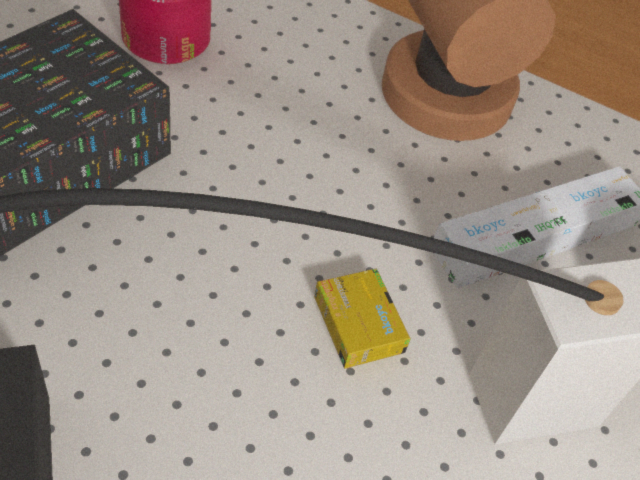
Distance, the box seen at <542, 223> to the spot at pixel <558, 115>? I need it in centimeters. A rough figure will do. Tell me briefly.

roughly 19 cm

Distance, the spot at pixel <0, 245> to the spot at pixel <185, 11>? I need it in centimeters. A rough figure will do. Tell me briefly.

roughly 28 cm

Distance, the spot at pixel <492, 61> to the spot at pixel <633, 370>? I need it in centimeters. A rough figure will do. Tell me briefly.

roughly 32 cm

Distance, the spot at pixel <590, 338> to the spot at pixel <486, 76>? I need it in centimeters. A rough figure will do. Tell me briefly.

roughly 33 cm

